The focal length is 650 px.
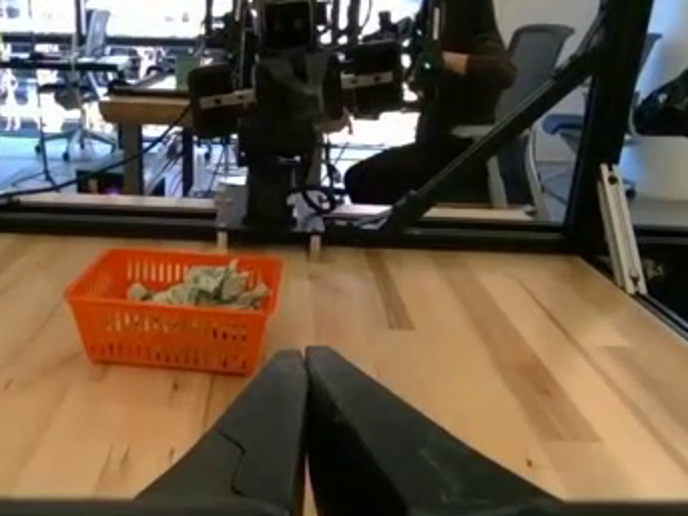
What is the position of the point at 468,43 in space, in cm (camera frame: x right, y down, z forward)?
(43.3, -76.6, 240.9)

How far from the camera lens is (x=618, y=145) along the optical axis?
757mm

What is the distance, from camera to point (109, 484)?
34.2 cm

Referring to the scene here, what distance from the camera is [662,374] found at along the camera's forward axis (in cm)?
53.6

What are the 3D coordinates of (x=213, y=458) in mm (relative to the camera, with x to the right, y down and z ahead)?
(-14, 21, 66)

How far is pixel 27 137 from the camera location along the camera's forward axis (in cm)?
408.1

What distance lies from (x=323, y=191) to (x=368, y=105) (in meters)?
0.210

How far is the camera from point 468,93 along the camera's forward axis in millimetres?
2484

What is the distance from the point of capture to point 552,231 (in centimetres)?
83.2

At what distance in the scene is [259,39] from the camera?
56.1cm

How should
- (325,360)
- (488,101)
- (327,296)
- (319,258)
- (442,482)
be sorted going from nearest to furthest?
(442,482) < (325,360) < (327,296) < (319,258) < (488,101)

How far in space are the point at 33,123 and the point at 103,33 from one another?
758 mm

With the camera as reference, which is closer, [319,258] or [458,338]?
[458,338]

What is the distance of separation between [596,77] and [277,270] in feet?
1.410

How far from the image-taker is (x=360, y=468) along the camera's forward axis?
2.85 inches

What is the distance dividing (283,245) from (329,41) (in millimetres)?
239

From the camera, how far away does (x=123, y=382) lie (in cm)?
43.8

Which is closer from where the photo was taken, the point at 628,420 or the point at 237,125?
the point at 628,420

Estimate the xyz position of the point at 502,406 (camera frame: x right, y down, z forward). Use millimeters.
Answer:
(106, 102, 464)

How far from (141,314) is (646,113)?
943mm

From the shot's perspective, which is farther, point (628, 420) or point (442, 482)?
point (628, 420)

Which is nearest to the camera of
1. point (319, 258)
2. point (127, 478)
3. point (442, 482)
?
point (442, 482)

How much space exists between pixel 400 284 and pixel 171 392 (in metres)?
0.294
